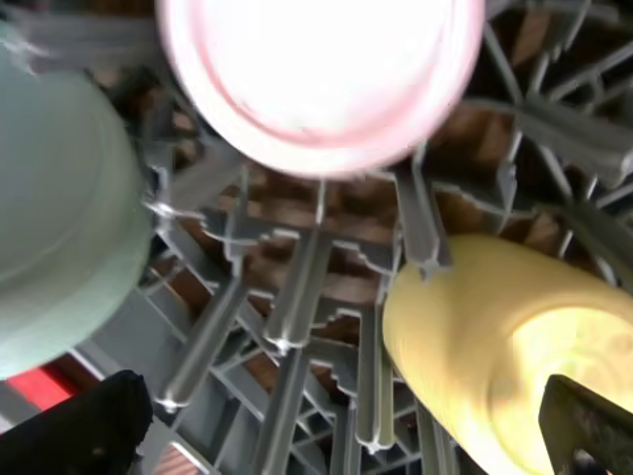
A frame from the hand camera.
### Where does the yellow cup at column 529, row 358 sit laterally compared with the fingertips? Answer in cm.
About 5.2 centimetres right, I think.

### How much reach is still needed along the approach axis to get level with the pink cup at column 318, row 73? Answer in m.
0.007 metres forward.

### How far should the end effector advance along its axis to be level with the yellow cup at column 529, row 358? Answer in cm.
Estimated 2.0 centimetres.

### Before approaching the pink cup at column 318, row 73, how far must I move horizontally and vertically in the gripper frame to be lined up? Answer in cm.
Shift 0.4 centimetres left and 6.6 centimetres up.

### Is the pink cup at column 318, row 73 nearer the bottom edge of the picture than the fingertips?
No.

